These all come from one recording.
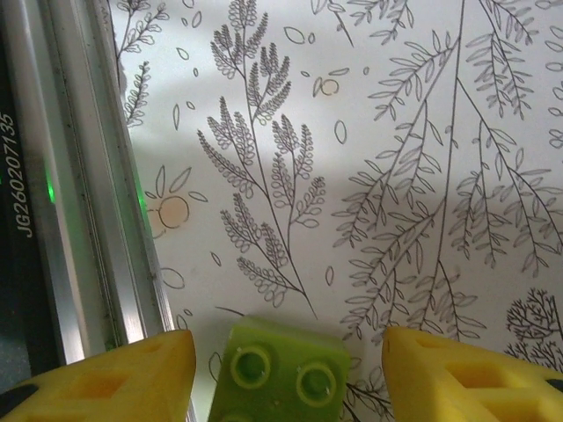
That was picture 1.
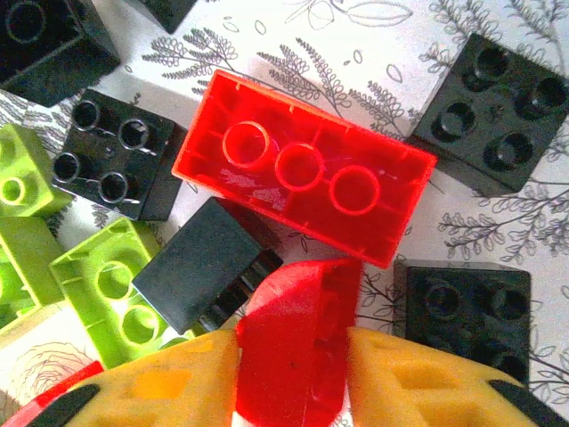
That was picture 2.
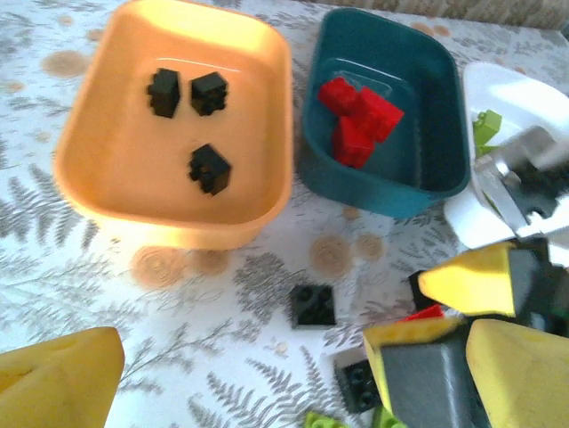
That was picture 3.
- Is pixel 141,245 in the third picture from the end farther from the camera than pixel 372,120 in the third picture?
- No
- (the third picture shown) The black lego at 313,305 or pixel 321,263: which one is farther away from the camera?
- Pixel 321,263
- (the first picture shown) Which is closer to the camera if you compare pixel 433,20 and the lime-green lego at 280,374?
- The lime-green lego at 280,374
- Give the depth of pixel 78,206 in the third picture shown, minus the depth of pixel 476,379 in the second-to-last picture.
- 6 in
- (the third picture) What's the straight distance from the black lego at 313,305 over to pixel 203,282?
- 3 in
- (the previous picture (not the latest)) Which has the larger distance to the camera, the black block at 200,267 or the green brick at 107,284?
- The green brick
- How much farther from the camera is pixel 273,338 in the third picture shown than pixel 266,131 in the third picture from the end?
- 6 in
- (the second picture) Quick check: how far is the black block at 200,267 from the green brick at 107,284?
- 2 in
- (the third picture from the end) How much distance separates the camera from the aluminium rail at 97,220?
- 5 in
